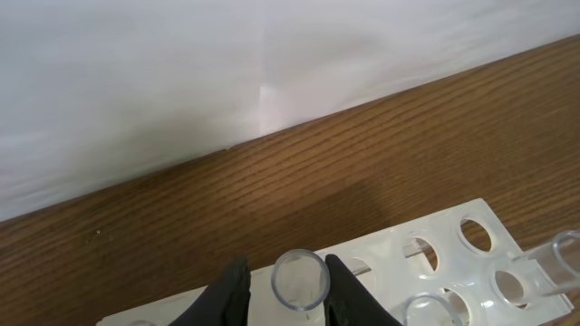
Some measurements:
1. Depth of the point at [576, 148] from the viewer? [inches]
Approximately 11.2 in.
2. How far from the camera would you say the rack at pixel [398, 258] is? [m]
Approximately 0.126 m.
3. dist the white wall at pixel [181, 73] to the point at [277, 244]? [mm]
Approximately 137 mm.
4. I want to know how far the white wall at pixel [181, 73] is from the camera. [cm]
Approximately 18.8 cm.
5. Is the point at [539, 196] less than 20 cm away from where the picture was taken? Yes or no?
No.
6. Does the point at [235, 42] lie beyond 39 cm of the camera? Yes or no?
No.
